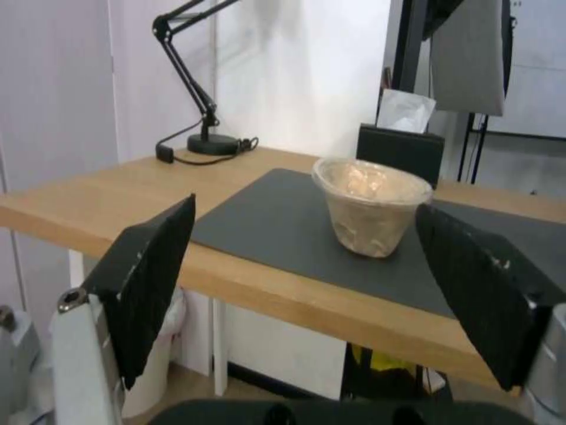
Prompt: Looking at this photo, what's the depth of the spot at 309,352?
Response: 109.8 cm

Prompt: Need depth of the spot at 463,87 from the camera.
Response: 175.8 cm

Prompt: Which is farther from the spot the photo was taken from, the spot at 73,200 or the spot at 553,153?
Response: the spot at 553,153

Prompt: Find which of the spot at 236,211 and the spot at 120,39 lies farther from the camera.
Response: the spot at 120,39

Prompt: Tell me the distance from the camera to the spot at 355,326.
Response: 26.2 cm

